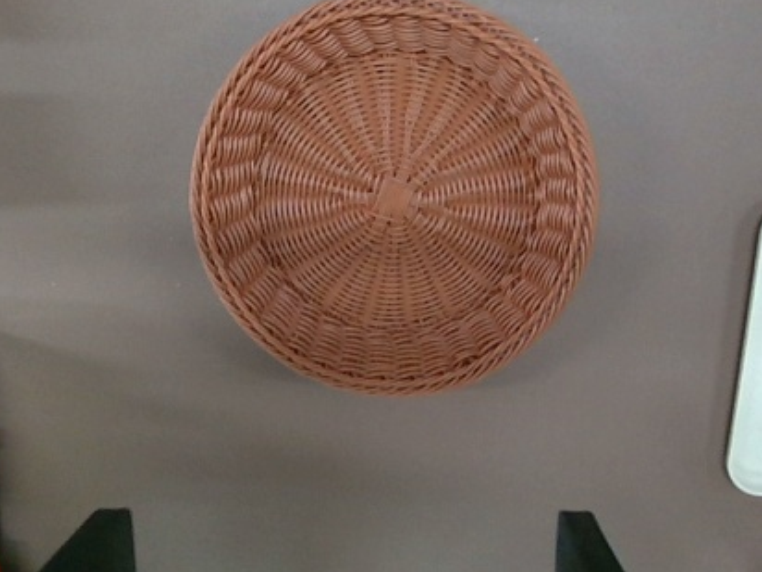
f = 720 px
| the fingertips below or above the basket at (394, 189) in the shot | Below. |
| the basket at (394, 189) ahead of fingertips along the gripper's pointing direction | 16 in. |
